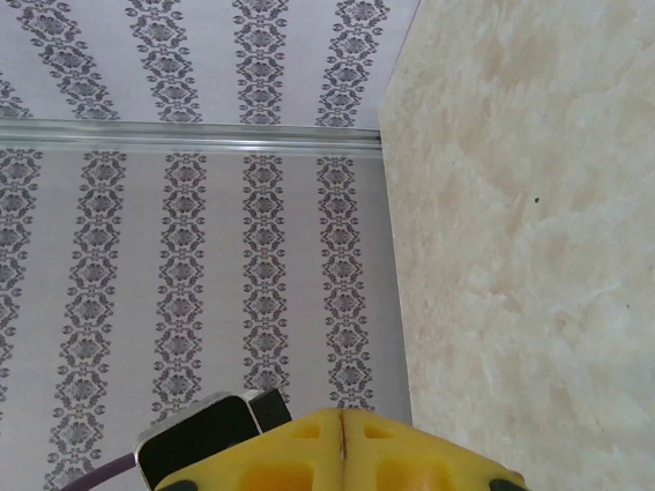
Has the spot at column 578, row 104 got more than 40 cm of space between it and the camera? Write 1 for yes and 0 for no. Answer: 0
